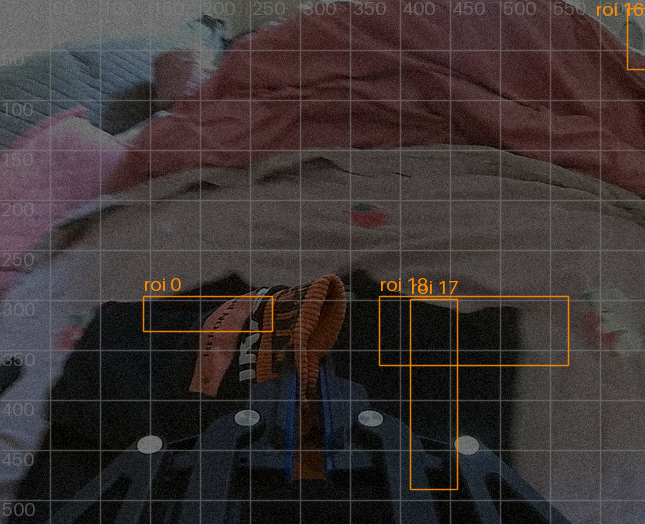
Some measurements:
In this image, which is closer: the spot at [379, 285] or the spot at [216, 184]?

the spot at [379, 285]

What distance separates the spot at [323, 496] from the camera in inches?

5.6 inches

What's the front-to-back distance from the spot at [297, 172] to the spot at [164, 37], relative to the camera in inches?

22.3 inches

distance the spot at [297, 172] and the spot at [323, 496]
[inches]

18.1 inches

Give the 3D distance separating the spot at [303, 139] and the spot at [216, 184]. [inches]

6.9 inches

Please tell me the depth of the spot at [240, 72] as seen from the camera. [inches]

21.7 inches

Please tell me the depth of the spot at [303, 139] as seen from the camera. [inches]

20.9 inches

